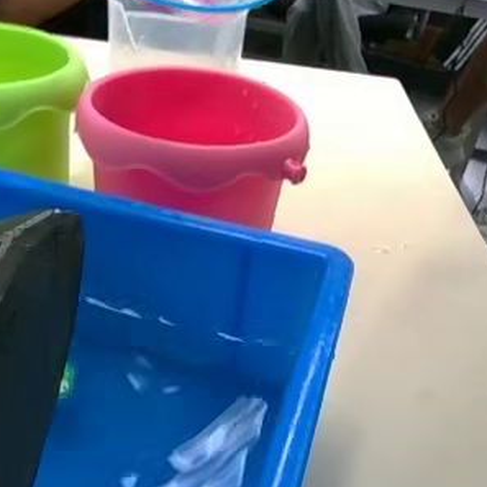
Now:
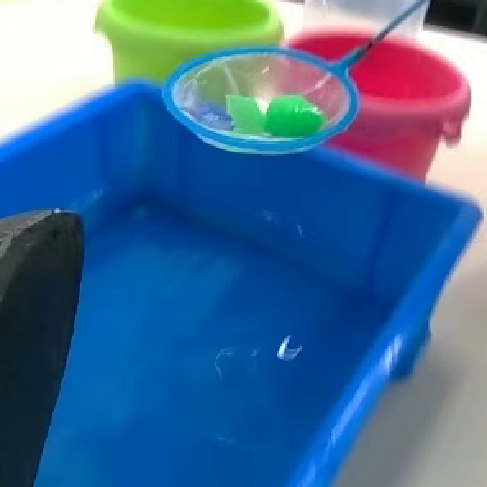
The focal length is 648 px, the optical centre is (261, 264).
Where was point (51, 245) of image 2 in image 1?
on the gripper
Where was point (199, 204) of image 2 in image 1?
hidden
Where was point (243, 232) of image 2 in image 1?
hidden
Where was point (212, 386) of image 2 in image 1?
out of view
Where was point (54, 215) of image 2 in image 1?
on the gripper
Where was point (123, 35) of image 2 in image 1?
out of view
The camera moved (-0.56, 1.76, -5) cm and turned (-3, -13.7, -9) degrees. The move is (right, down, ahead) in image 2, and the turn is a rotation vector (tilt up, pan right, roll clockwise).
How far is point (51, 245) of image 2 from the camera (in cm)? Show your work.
Match in image 1: it moves with the camera, so can't triangulate
Depth by eye ≈ 8.1 cm
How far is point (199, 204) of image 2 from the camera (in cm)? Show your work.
Match in image 1: hidden, so can't triangulate
Depth by eye ≈ 34.1 cm
